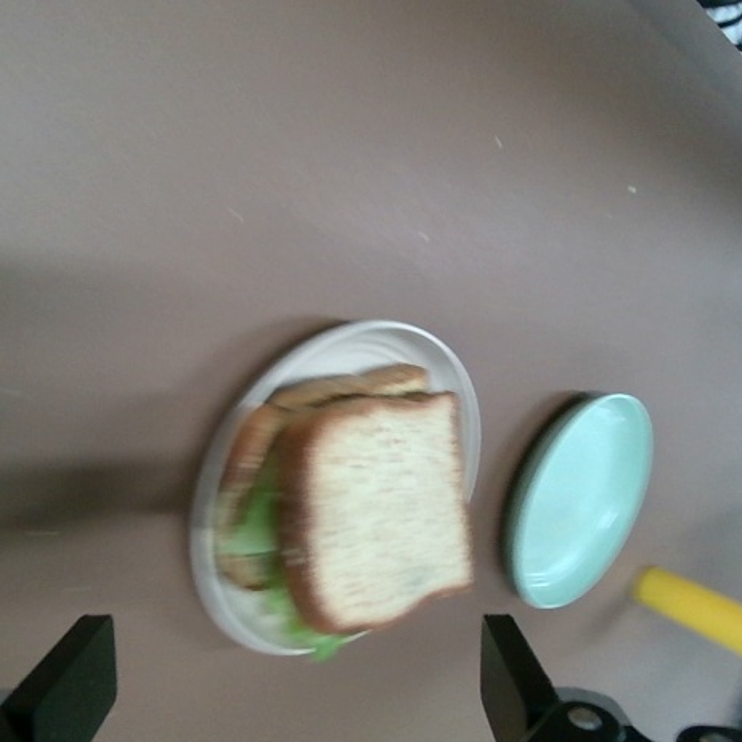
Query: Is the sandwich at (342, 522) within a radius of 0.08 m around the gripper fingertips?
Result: no
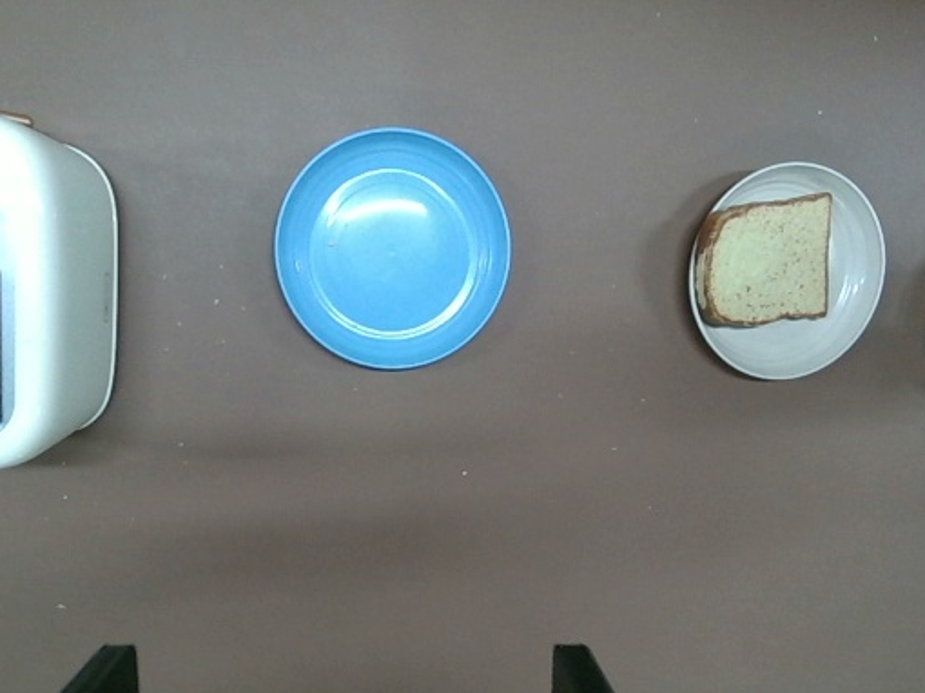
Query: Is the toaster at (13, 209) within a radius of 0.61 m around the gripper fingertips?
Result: yes
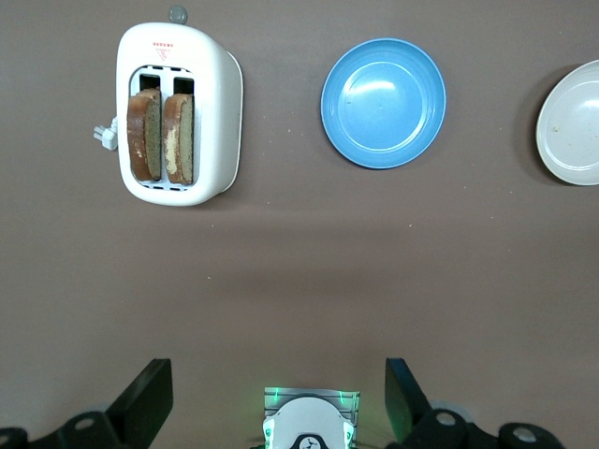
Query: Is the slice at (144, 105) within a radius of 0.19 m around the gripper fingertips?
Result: no
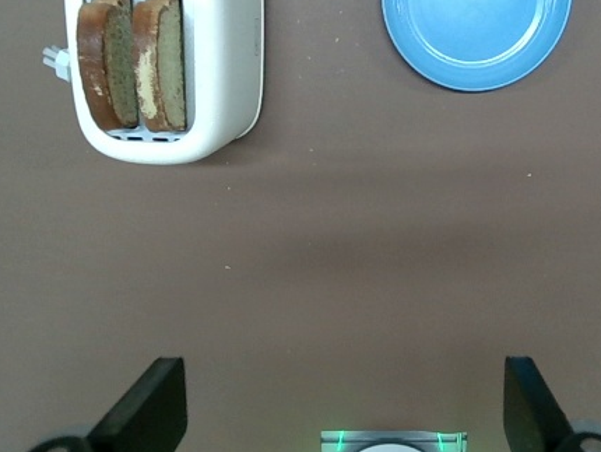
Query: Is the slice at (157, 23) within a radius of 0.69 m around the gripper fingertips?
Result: yes
